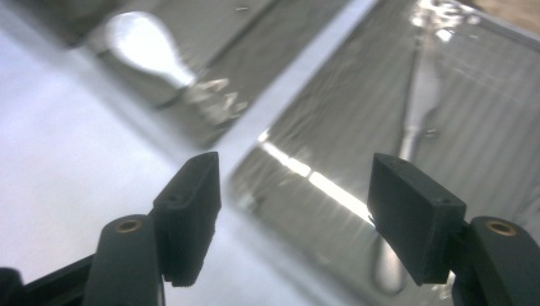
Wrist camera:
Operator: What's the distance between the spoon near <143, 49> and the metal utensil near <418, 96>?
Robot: 23.2 centimeters
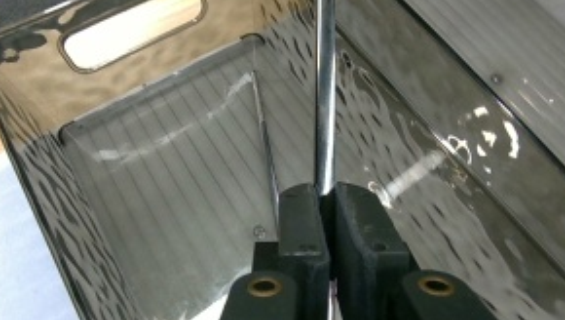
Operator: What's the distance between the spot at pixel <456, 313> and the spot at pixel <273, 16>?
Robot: 23.5 centimeters
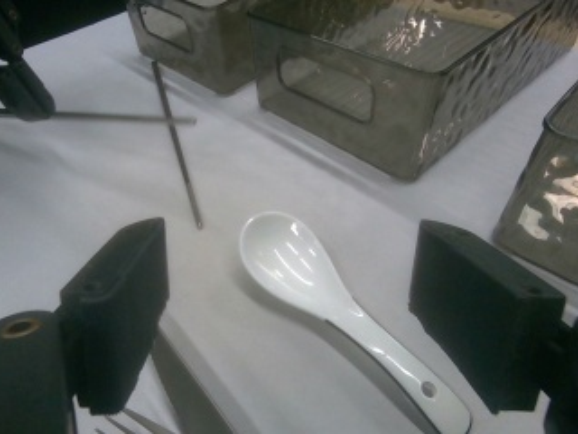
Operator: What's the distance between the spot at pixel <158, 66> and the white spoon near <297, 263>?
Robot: 29.5 centimeters
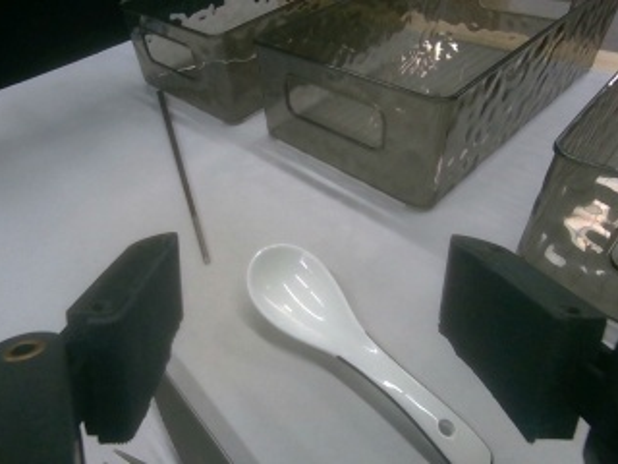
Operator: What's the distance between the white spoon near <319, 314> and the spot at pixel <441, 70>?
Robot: 29.6 centimeters
